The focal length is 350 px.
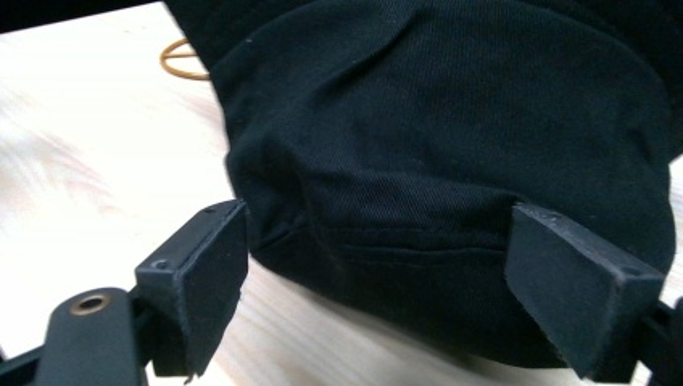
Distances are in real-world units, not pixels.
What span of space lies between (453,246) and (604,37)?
0.205ft

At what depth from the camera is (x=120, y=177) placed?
239 millimetres

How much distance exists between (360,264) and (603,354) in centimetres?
5.4

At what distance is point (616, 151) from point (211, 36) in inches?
5.29

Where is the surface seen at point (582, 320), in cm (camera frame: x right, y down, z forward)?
(4.7, 2.5, 6.7)

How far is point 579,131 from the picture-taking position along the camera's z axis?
89 mm

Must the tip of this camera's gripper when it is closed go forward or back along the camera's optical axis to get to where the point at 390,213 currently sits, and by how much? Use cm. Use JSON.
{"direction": "back", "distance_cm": 2.4}

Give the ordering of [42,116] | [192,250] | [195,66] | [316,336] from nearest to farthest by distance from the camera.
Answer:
[192,250]
[316,336]
[42,116]
[195,66]

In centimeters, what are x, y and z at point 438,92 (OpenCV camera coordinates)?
(2.5, -2.5, 8.8)

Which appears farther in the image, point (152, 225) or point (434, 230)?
point (152, 225)

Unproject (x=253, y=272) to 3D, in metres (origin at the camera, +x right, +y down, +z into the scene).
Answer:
(-0.045, 0.041, 0.179)

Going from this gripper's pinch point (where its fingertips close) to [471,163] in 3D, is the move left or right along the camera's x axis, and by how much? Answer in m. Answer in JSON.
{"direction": "right", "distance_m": 0.024}

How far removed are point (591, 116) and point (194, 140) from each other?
0.256 m

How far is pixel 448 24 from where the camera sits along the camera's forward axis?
97mm

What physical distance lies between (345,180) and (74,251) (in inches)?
7.16

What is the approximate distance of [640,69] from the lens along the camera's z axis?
0.291ft

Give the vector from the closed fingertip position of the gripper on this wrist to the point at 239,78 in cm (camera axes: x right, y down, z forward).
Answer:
(-4.6, -4.9, 1.7)

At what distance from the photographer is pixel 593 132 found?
0.294 feet

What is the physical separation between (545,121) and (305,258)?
0.267 ft

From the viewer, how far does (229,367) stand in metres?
0.144

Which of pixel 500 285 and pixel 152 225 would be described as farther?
pixel 152 225

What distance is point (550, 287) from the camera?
0.076 metres

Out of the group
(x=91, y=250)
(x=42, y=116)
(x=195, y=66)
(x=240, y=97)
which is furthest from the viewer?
(x=195, y=66)

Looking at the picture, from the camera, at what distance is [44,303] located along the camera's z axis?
167 millimetres

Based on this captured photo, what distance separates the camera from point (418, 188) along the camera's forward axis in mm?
88

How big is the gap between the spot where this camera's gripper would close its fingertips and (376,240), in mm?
23

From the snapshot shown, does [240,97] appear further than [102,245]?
No
